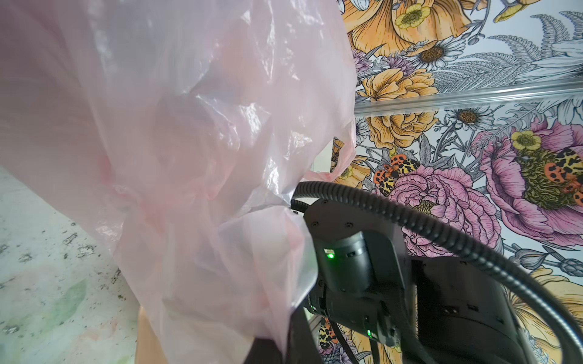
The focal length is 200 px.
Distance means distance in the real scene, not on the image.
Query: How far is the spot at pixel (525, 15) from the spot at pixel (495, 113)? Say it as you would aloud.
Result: twelve inches
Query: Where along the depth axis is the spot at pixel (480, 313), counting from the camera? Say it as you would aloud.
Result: five inches
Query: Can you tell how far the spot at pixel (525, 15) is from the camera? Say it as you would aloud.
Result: seventeen inches
